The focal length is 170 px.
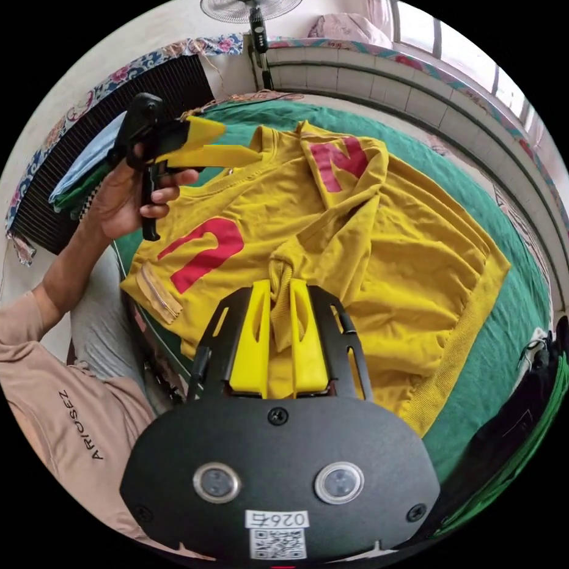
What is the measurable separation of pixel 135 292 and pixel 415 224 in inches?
21.29

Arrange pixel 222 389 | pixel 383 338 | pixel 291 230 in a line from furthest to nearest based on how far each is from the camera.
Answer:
pixel 291 230
pixel 383 338
pixel 222 389

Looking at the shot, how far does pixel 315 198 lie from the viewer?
0.295 metres

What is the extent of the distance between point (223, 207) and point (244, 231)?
82mm

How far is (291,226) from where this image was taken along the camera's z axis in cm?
27.6

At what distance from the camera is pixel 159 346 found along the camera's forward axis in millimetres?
261

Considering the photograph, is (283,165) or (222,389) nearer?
(222,389)

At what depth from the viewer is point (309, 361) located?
68 mm

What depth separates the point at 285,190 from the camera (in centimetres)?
30.5

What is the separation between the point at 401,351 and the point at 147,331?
0.444 m

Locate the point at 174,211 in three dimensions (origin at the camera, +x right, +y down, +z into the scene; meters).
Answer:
(-0.235, -0.158, 0.306)

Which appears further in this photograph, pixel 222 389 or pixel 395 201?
pixel 395 201

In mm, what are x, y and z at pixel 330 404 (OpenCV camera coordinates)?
(15, 39, 47)

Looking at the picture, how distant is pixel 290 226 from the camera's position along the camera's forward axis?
276 millimetres

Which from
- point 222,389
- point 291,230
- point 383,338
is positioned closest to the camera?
point 222,389

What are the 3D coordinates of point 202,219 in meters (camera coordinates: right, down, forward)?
(-0.159, -0.128, 0.300)

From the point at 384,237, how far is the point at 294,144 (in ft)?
1.060

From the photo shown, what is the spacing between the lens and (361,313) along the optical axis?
224 mm

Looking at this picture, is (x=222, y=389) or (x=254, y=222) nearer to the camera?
(x=222, y=389)

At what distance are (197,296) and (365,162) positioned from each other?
0.404 meters

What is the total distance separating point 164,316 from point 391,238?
0.388m

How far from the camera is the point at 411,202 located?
271 mm

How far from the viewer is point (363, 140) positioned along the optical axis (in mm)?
277
